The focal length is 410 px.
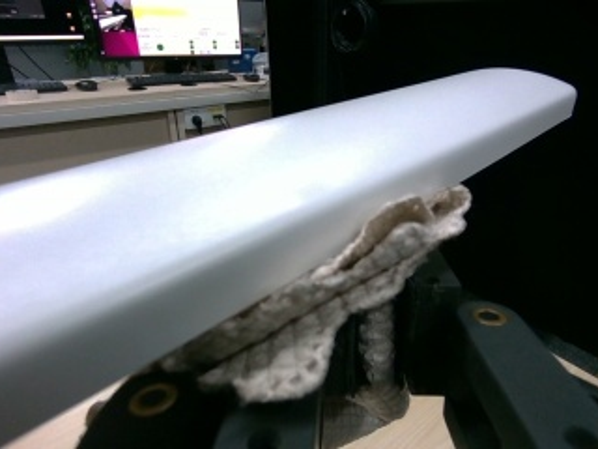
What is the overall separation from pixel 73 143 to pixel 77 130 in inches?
1.84

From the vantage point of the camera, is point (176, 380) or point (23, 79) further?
point (23, 79)

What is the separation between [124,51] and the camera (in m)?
1.762

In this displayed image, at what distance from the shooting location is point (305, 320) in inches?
2.57

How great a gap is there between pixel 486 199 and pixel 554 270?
25.9 centimetres

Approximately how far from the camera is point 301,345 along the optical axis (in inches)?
2.48

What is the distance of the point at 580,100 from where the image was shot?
882 millimetres

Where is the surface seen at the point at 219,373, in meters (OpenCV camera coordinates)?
(-0.012, 0.022, 0.062)

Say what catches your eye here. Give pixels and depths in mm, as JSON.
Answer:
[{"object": "beige cloth", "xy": [348, 281], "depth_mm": 65}]

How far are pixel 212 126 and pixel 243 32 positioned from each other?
1.862ft

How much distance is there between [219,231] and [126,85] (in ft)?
5.894

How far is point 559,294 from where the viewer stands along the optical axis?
39.97 inches

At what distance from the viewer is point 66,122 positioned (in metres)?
1.401

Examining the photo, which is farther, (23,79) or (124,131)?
(23,79)

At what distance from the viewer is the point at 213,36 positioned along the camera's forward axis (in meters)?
1.867

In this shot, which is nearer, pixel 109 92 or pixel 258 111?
pixel 109 92

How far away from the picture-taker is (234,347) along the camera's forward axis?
6.3 cm

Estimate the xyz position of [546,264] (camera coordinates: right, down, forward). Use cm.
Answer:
(66.1, 10.7, 102.7)
